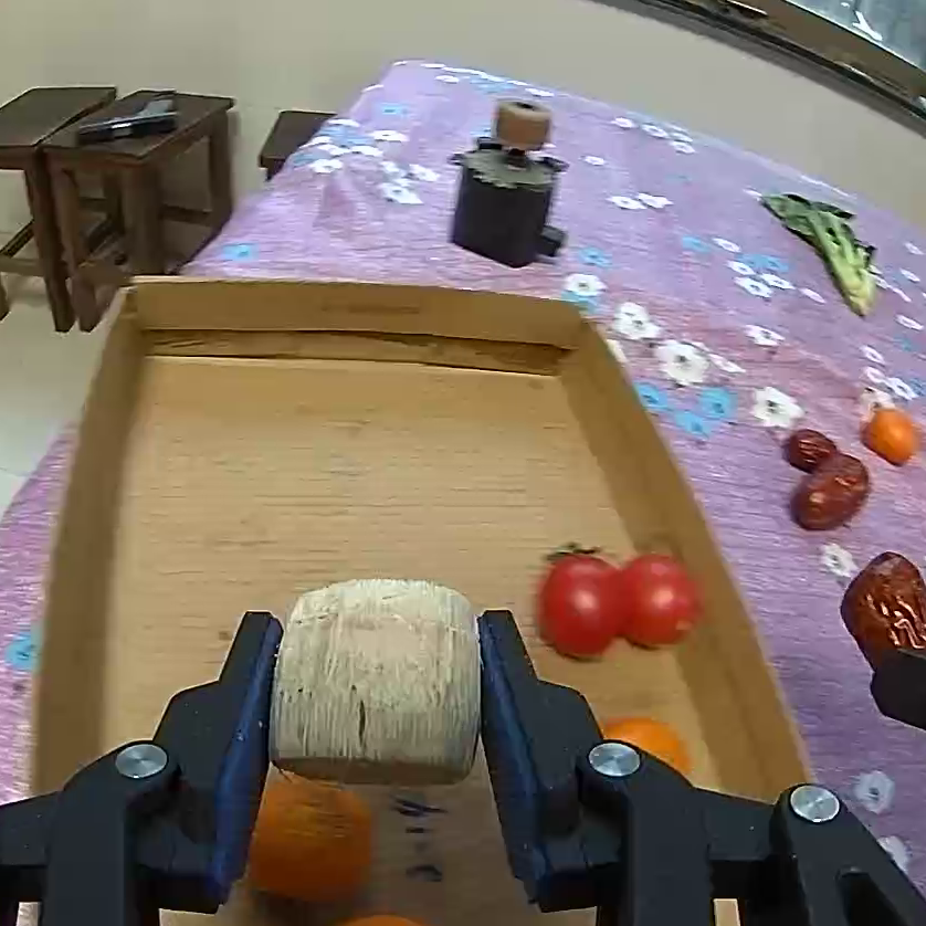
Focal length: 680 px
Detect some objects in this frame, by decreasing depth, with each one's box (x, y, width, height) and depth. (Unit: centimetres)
- brown wooden stool: [257, 109, 77, 71]; 124.2 cm
- brown wooden stool: [42, 90, 192, 239]; 111.4 cm
- green leafy vegetable: [761, 193, 115, 122]; 48.7 cm
- black pepper grinder: [450, 101, 116, 166]; 35.2 cm
- orange fruit: [862, 407, 55, 58]; 29.8 cm
- red tomato: [621, 554, 78, 94]; 20.8 cm
- red tomato: [537, 553, 91, 106]; 20.1 cm
- orange fruit: [601, 716, 89, 61]; 17.1 cm
- orange fruit: [246, 776, 126, 126]; 13.9 cm

